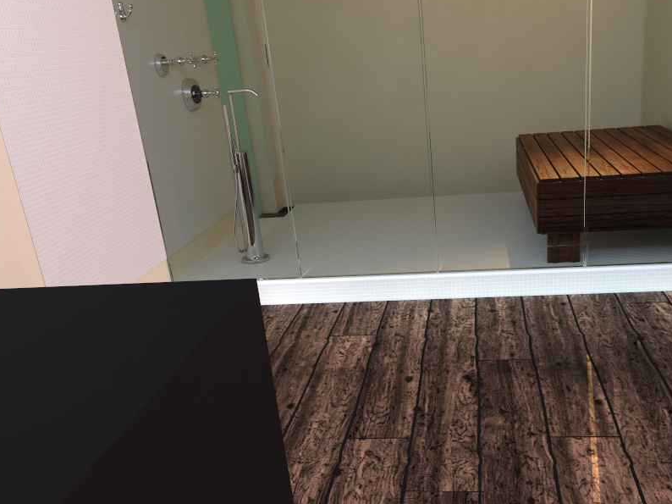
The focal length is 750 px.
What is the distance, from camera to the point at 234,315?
1.35 m

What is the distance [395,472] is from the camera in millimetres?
2177

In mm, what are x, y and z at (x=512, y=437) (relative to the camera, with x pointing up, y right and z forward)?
(-579, 552, 2299)

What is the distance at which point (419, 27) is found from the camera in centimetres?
329

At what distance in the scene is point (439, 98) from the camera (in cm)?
335

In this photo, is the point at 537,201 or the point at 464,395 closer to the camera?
the point at 464,395

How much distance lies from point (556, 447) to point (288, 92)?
2.01 meters

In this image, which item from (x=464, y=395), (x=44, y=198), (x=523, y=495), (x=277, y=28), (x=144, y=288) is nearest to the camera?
(x=144, y=288)

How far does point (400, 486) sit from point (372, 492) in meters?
0.08

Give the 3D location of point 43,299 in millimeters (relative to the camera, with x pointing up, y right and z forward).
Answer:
(-95, -578, 1497)

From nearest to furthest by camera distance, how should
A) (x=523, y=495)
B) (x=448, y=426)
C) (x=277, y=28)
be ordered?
(x=523, y=495), (x=448, y=426), (x=277, y=28)

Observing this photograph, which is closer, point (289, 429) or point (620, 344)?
point (289, 429)

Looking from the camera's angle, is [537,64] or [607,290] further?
[607,290]

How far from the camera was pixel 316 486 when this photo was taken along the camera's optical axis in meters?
2.15

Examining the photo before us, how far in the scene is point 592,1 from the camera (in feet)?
10.3

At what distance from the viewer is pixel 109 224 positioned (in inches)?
128

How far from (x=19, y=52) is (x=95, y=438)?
7.23 ft

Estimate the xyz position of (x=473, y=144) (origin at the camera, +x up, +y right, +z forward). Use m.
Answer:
(0.48, 0.62, 3.39)

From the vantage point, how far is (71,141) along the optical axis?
3009 mm

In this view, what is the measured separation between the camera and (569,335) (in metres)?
3.02

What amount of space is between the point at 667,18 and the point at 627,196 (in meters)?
0.74

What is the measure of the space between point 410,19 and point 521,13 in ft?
1.53

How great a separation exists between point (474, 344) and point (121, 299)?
6.18ft
